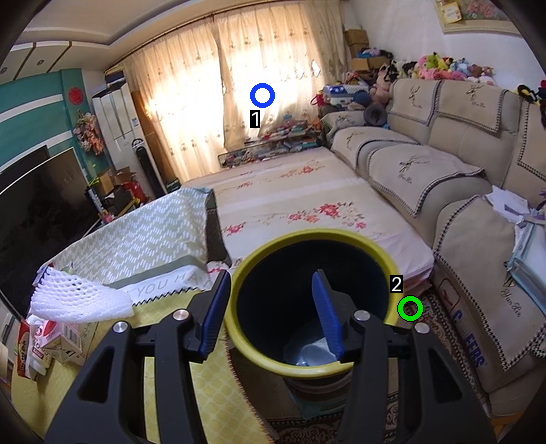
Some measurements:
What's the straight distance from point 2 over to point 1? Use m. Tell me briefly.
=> The straight-line distance between point 2 and point 1 is 2.66 m.
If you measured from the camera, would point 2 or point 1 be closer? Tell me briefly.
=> Measured from the camera, the closer of point 2 and point 1 is point 2.
